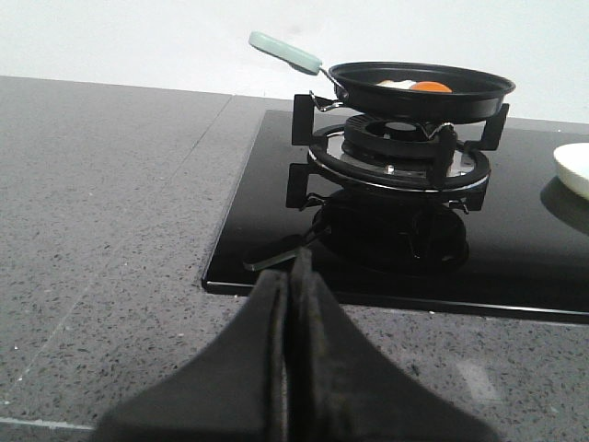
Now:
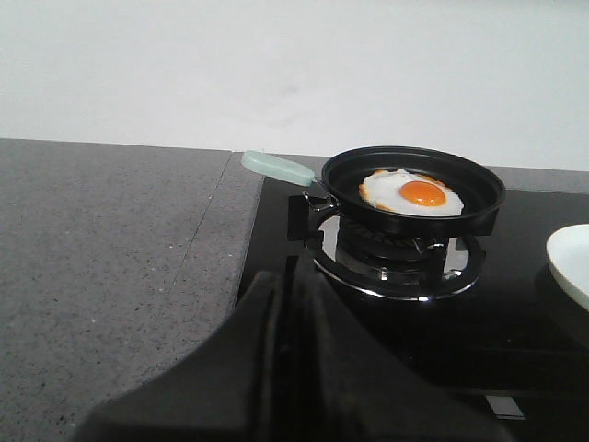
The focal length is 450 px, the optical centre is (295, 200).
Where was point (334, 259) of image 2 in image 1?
[339, 158]
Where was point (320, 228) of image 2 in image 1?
[325, 137]
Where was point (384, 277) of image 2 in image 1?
[390, 172]
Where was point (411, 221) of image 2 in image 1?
[421, 99]
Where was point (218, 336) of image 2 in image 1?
on the gripper
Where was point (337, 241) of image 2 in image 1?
[342, 150]
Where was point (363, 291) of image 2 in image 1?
[368, 184]
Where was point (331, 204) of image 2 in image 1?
[338, 101]
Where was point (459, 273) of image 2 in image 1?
[467, 173]
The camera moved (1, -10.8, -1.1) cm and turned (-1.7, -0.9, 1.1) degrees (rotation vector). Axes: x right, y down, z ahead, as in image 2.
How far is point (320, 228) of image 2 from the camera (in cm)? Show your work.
Same point in image 1: (325, 137)
Lens distortion: small
Corrected for the turn = (325, 137) rotated by (1.7, 0.9, -1.1) degrees = (331, 123)
Parallax in y = 123 − 228 = -105 px
Pixels from centre = 123 − 200 = -77 px
Depth = (focal length × move down − pixels from centre × move ahead) ÷ parallax = (450 × (-10.8) − (-77) × (-1.1)) ÷ (-105) = (-4860 − 84.7) ÷ (-105) = -4944.7 ÷ (-105) = 47.1 cm
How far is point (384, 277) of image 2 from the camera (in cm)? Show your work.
Same point in image 1: (390, 172)
Lens distortion: small
Corrected for the turn = (390, 172) rotated by (1.7, 0.9, -1.1) degrees = (397, 157)
Parallax in y = 157 − 277 = -120 px
Pixels from centre = 157 − 200 = -43 px
Depth = (focal length × move down − pixels from centre × move ahead) ÷ parallax = (450 × (-10.8) − (-43) × (-1.1)) ÷ (-120) = (-4860 − 47.3) ÷ (-120) = -4907.3 ÷ (-120) = 40.9 cm
